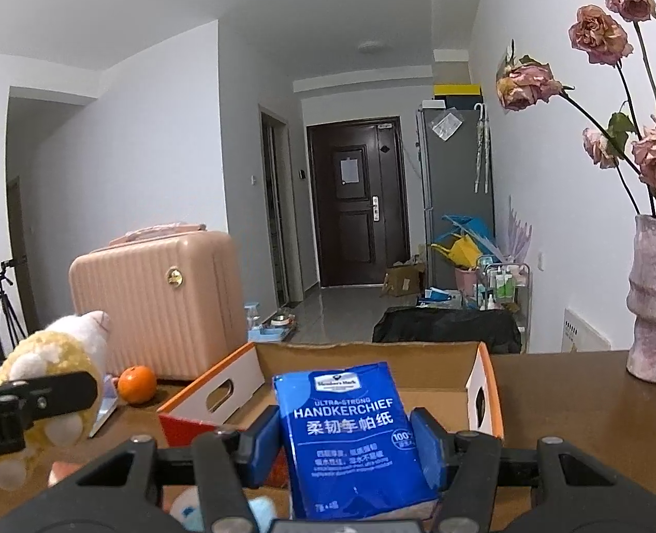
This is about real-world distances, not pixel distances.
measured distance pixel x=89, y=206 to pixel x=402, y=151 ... 3517 mm
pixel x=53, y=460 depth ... 354 mm
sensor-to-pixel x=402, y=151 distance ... 4539 mm
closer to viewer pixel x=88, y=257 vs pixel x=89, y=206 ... pixel x=88, y=257
